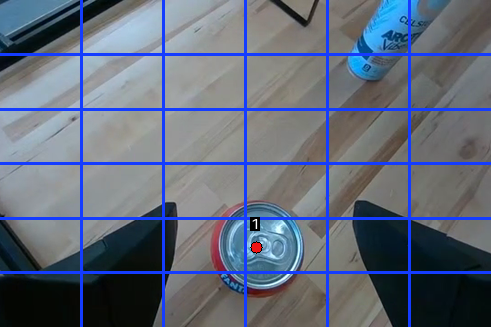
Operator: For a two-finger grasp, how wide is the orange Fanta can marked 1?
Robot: 60 mm.
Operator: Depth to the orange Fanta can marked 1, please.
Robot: 187 mm.
